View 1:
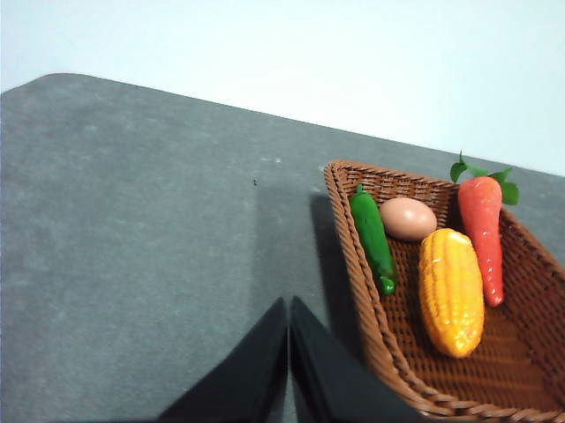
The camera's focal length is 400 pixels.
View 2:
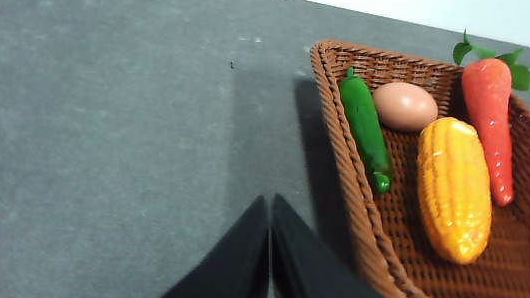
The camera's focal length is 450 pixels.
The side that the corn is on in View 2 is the right.
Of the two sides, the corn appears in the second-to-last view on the right.
